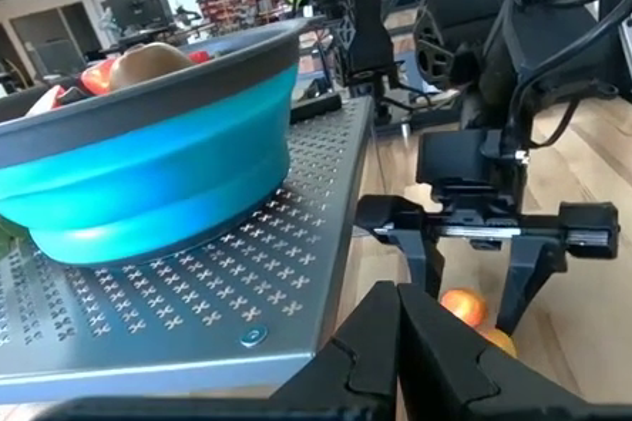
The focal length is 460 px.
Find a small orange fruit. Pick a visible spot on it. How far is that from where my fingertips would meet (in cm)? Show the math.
Where the fingertips would meet: at (394, 312), depth ≈ 11.0 cm
Small orange fruit: at (460, 299), depth ≈ 32.7 cm
Forward = object depth - fingertip depth = 32.7 - 11.0 = 21.7 cm
Right of the fingertips ≈ 6.7 cm
Down from the fingertips ≈ 2.9 cm
Total distance = √(forward² + right² + down²) = √(21.7² + 6.7² + 2.9²) = 22.9 cm
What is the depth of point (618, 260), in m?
0.371
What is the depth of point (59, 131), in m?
0.165
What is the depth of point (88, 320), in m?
0.194
